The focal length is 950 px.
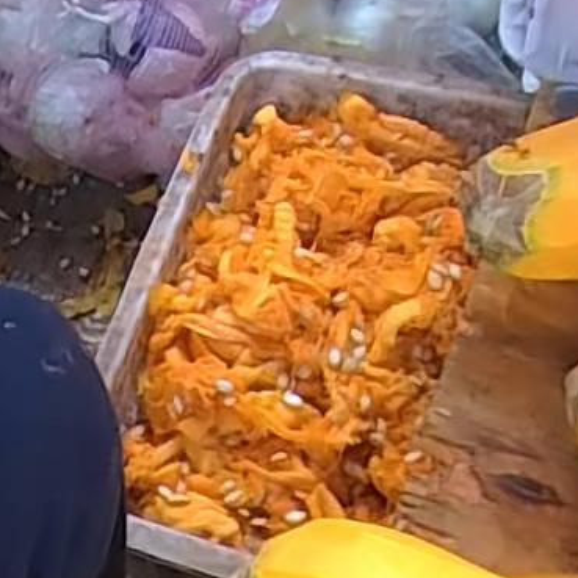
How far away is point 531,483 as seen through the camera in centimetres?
44.7

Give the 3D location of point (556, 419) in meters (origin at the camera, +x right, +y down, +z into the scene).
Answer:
(0.124, 0.060, 0.454)

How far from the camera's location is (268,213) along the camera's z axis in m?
0.632

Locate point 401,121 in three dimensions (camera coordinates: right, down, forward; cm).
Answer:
(8.0, -12.0, 68.0)

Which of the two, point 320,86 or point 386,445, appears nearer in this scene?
point 386,445

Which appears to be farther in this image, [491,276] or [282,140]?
[282,140]

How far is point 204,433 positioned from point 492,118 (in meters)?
0.298

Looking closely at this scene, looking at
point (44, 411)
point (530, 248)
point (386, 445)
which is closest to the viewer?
point (44, 411)

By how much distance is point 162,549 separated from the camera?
50.1cm

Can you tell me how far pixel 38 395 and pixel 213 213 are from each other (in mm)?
336

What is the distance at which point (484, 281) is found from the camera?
0.501 meters

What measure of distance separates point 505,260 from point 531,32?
6.97 inches

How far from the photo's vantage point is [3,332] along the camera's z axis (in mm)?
358

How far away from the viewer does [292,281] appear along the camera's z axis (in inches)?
22.78

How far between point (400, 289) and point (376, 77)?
18.8 cm

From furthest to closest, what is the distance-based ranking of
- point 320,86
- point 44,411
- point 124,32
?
point 124,32 > point 320,86 > point 44,411

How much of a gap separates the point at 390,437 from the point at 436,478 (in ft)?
0.293

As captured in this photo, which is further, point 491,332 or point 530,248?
point 491,332

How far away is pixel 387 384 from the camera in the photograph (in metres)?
0.553

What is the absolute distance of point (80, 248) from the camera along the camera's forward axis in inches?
37.61

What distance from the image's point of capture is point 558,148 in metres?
0.439

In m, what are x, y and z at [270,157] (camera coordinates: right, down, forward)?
(-0.013, -0.090, 0.649)

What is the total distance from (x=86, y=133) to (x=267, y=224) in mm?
299
